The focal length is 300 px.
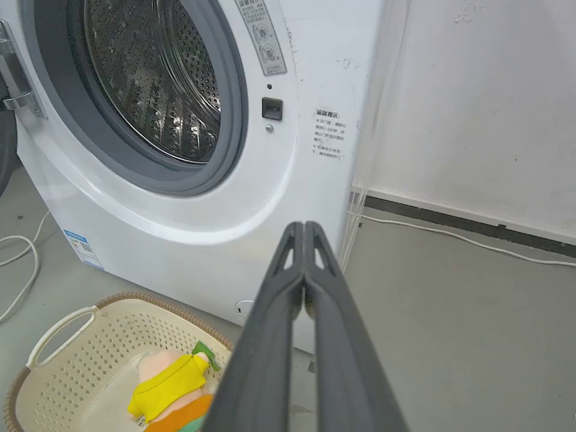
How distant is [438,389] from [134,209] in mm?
660

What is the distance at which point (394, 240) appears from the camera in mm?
850

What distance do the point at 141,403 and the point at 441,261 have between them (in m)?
0.745

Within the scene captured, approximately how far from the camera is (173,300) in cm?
67.5

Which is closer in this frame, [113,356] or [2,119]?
[2,119]

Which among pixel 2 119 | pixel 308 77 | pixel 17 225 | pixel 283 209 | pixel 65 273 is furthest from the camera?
pixel 17 225

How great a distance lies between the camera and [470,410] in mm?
517

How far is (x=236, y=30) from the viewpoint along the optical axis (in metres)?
0.280

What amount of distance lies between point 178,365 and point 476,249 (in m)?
0.807

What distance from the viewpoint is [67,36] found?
0.414 m

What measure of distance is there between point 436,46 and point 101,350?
92.0cm

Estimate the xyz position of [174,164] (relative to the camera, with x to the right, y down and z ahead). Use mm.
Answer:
(-201, -92, 521)

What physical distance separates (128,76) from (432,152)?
2.389 ft

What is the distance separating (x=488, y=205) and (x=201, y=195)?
0.781m

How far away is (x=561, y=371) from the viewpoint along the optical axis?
562 millimetres

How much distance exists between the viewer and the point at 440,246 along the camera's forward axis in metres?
0.826

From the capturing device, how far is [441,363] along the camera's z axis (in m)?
0.584

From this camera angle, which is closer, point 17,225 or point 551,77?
point 551,77

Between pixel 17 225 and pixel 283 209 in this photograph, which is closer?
pixel 283 209

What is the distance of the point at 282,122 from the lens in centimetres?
31.6

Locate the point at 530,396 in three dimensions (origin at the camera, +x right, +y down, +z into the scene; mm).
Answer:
(466, 348, 531)

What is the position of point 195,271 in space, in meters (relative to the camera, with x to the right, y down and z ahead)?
(-0.167, 0.100, 0.537)

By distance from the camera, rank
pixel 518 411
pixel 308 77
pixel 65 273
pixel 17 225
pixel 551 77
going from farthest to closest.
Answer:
pixel 17 225 → pixel 65 273 → pixel 551 77 → pixel 518 411 → pixel 308 77
